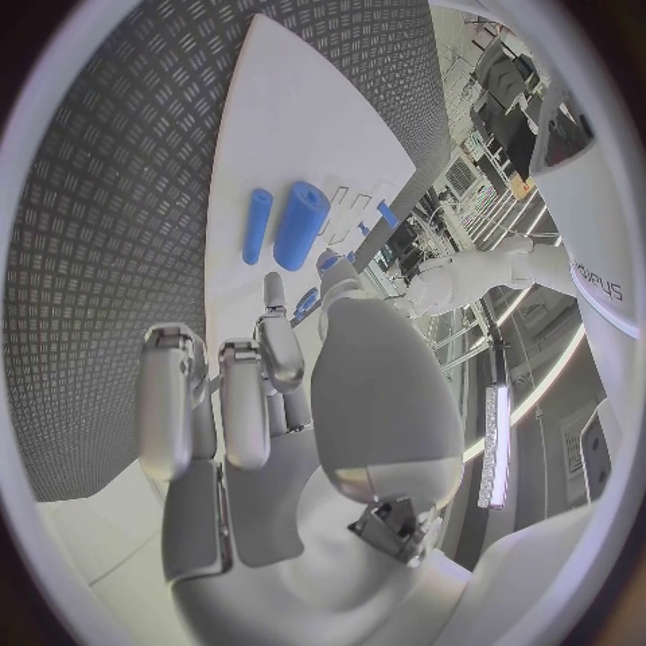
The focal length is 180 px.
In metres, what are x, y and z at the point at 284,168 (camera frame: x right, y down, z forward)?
(-0.023, -0.087, 0.111)

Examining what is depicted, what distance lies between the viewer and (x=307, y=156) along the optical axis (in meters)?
0.116

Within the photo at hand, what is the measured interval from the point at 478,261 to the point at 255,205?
49.9 centimetres

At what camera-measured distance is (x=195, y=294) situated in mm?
139

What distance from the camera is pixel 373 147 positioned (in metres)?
0.155

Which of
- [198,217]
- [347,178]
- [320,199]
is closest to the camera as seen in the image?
[198,217]

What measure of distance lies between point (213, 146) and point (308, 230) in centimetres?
8.5

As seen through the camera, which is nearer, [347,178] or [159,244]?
[159,244]

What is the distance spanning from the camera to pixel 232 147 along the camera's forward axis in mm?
75

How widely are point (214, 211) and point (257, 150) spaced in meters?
0.041

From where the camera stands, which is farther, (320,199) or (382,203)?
(382,203)

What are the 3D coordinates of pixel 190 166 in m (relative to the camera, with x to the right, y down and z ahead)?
(-0.066, -0.064, 0.067)

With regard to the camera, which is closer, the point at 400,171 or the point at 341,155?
the point at 341,155

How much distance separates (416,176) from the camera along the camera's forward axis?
0.332 m

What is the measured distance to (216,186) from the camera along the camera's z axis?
0.086 m

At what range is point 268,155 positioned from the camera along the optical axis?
0.309 ft

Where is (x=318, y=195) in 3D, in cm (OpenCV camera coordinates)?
(0.1, -7.7, 12.7)

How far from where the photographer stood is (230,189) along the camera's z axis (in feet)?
0.309

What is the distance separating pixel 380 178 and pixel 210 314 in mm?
259

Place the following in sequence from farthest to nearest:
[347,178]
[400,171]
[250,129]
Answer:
[400,171], [347,178], [250,129]

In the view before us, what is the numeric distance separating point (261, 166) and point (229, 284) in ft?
0.326

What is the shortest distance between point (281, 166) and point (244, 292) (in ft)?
0.403

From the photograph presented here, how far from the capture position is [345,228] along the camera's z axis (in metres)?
0.265
